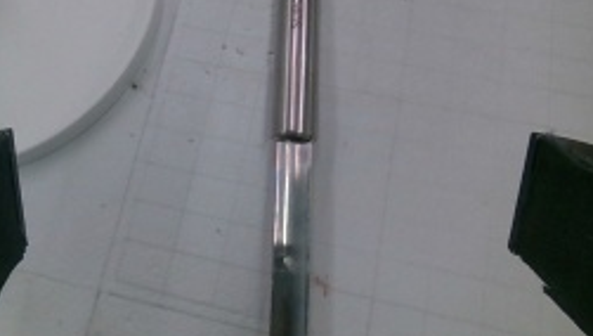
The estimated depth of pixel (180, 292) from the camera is 24 centimeters.
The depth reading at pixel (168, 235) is 25 centimeters.
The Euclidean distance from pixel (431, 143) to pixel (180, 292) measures 14 centimeters.
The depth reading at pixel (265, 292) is 24 centimeters.
